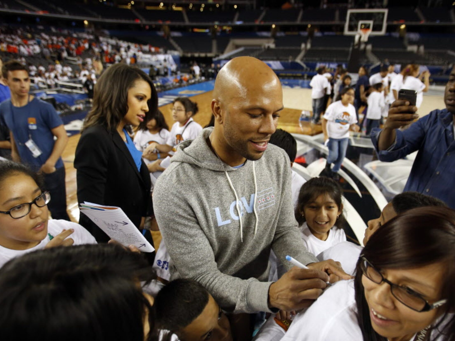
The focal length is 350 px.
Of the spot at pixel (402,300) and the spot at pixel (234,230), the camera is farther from the spot at pixel (234,230).
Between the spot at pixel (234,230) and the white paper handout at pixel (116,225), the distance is 36.9 cm.
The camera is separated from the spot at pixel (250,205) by 96.7 cm.
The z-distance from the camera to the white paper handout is 104.8 cm.
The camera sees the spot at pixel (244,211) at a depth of 95.9 cm.
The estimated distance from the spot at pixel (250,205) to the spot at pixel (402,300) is 44.1 cm.
